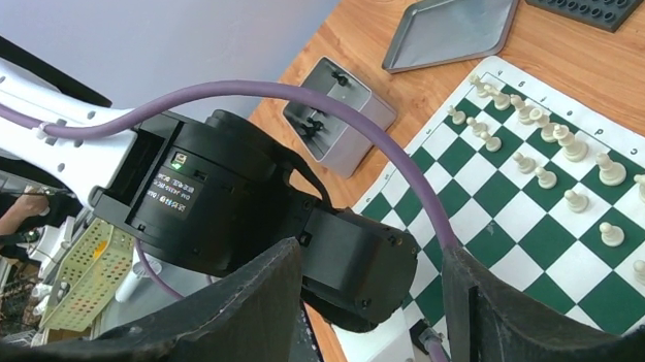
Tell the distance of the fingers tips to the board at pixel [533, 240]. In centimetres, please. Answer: 26.4
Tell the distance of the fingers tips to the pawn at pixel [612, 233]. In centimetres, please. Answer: 24.7
